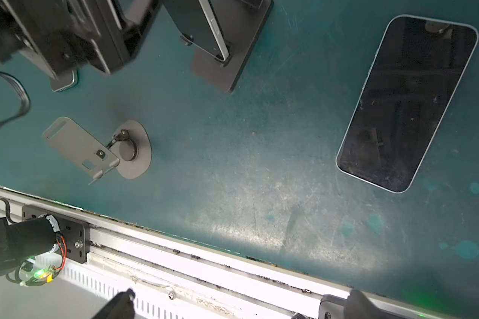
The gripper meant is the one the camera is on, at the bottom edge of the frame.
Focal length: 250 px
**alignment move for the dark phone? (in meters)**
right 0.161 / up 0.025

